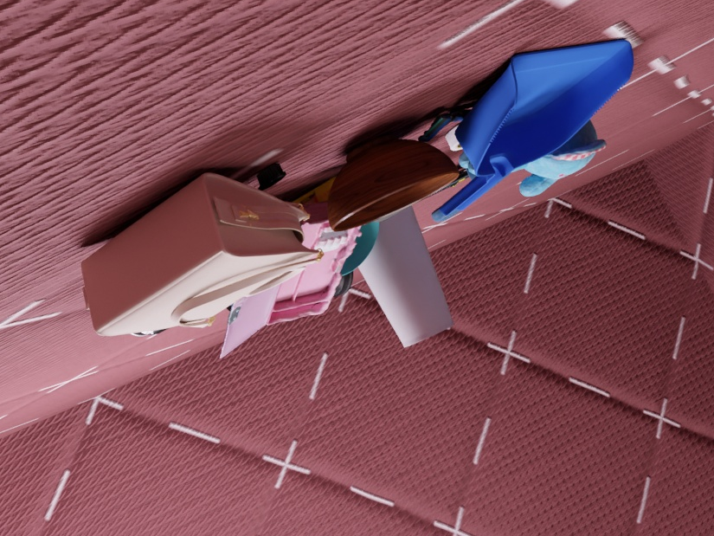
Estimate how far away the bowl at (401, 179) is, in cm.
84.3
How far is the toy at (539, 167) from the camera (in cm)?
104.2
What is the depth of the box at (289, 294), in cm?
97.2
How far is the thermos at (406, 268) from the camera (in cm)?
116.5
